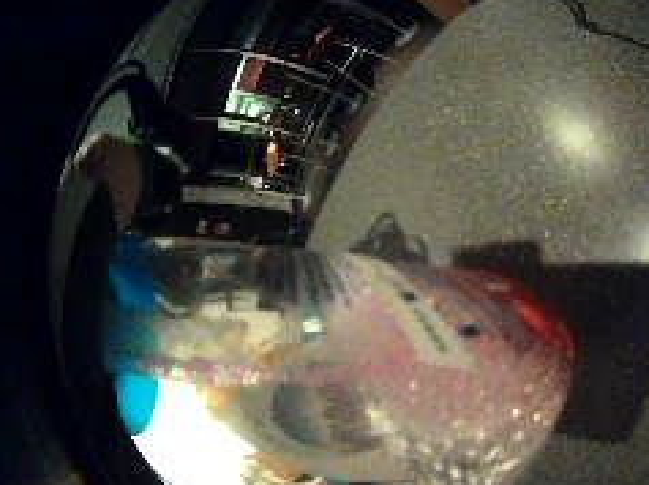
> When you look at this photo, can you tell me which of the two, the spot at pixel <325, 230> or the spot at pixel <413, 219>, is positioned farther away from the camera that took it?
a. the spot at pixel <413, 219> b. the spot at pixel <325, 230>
b. the spot at pixel <325, 230>
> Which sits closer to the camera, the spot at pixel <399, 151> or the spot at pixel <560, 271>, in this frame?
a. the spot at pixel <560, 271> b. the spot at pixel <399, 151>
a. the spot at pixel <560, 271>
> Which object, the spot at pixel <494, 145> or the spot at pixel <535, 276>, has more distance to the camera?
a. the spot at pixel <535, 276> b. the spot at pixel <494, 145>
b. the spot at pixel <494, 145>
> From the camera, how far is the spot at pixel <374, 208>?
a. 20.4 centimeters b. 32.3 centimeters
a. 20.4 centimeters
